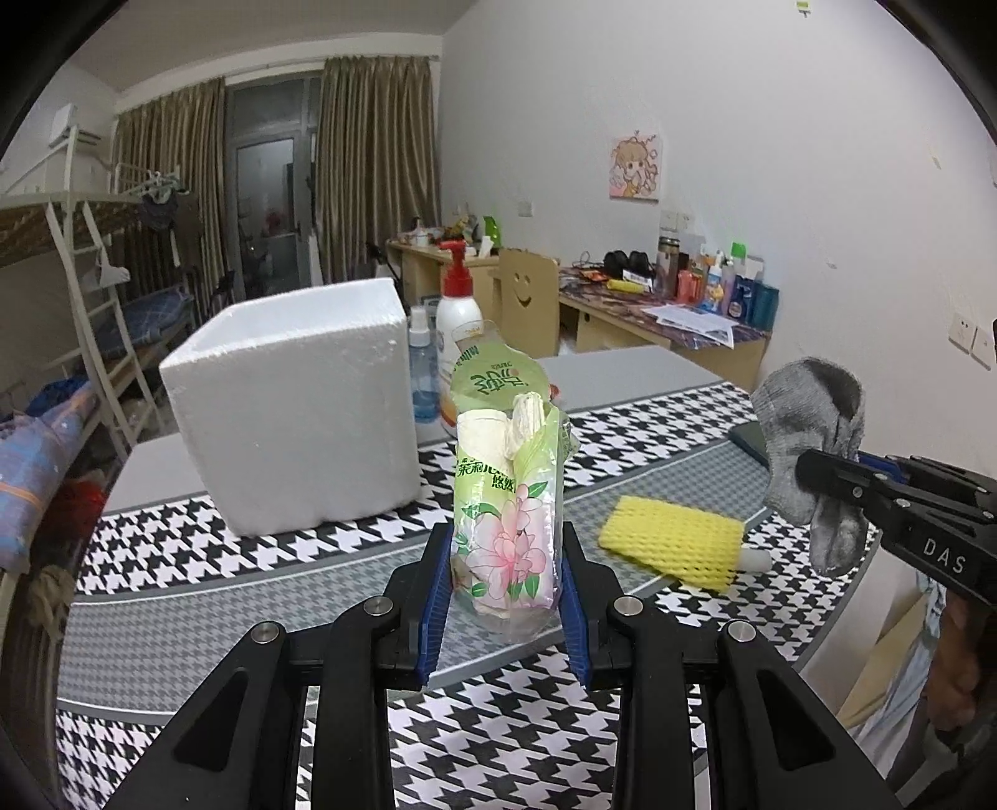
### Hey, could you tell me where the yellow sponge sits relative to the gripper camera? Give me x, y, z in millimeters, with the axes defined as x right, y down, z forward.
(141, 83, 248)

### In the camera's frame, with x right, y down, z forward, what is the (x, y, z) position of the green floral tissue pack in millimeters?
(5, 3, 119)

